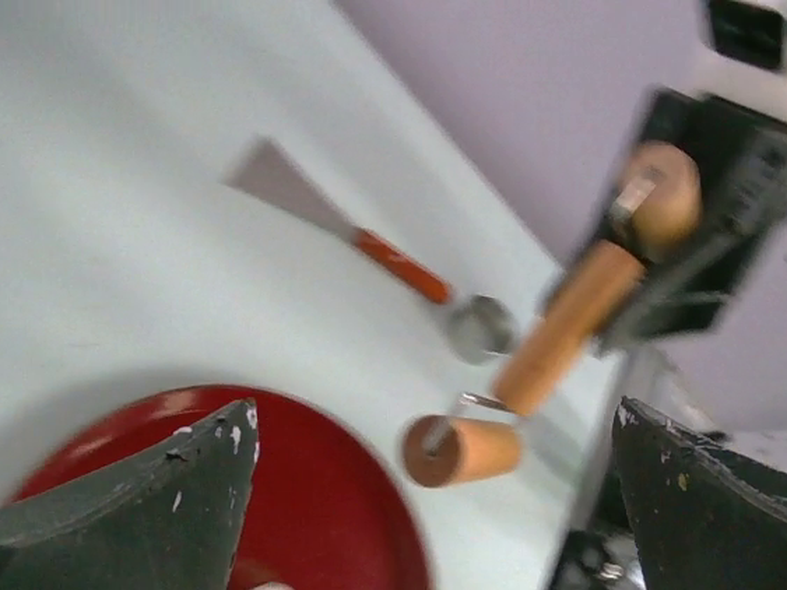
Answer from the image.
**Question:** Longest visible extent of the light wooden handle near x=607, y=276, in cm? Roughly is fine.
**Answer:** around 9 centimetres

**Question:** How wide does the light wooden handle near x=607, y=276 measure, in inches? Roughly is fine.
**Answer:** around 1 inch

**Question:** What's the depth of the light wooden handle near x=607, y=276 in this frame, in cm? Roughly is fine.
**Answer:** around 27 centimetres

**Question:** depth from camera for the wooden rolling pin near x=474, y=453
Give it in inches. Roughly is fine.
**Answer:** around 9 inches

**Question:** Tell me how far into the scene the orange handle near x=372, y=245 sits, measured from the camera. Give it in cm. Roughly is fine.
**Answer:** around 60 centimetres

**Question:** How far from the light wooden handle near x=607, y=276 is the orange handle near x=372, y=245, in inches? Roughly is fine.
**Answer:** around 14 inches

